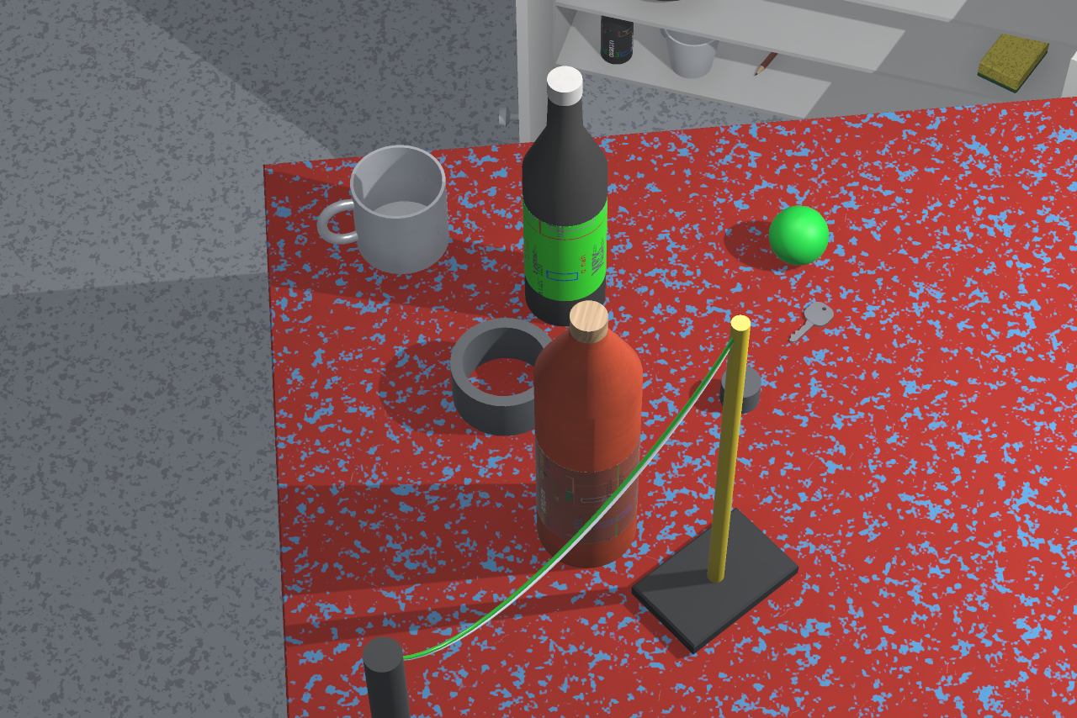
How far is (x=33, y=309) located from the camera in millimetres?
3377

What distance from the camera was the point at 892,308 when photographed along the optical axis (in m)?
2.224

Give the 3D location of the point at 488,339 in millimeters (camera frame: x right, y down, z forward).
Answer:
(-46, -18, 2166)

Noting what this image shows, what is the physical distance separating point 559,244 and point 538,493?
9.39 inches

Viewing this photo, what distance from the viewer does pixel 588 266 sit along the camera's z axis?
2.152 metres

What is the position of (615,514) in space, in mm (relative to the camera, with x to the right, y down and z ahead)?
(65, 131, 2004)

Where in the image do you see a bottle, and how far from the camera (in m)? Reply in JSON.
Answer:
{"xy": [586, 438], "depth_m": 1.897}

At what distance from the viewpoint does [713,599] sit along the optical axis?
2028mm

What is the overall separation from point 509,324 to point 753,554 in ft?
1.020

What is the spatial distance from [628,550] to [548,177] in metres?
0.333

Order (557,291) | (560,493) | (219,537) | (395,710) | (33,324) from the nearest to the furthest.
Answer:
1. (395,710)
2. (560,493)
3. (557,291)
4. (219,537)
5. (33,324)

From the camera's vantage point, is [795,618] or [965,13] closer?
[795,618]

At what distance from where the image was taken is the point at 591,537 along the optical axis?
202.3 cm

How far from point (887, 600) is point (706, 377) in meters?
0.383

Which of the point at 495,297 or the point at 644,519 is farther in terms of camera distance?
the point at 495,297

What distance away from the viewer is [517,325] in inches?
84.95

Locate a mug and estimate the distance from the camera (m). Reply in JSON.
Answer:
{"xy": [395, 210], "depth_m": 2.294}

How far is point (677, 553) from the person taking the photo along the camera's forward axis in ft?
6.741

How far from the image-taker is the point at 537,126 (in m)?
3.273
